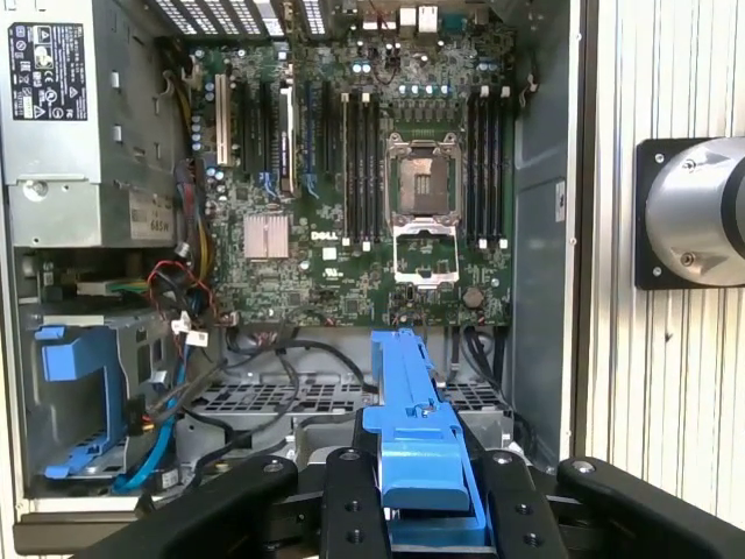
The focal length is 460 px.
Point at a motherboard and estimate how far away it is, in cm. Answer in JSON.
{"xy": [350, 175], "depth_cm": 46.2}
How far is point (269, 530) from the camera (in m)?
0.101
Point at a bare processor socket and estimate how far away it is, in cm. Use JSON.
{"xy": [421, 175], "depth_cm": 46.3}
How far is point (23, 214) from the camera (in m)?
0.319
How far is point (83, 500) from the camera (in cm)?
33.1
